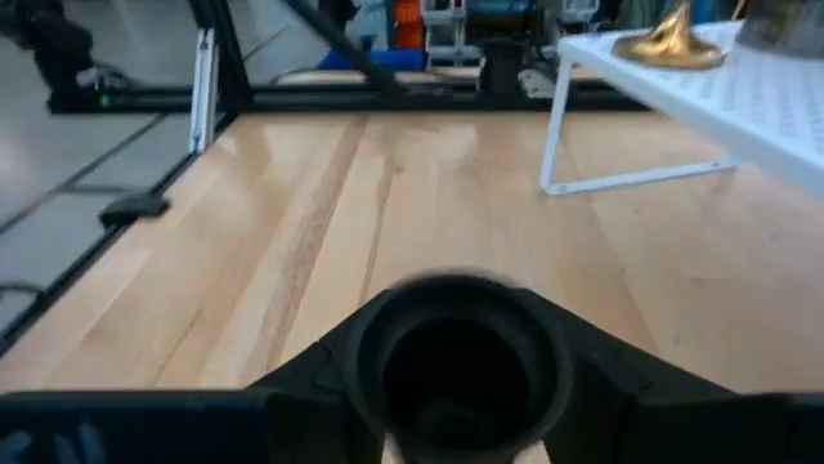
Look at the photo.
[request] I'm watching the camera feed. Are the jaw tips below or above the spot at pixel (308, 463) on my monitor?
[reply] above
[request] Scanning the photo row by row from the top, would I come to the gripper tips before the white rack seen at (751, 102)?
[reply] no
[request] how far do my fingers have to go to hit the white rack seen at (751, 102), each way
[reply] 6.2 inches to the right, 1.8 inches up, 4.7 inches forward
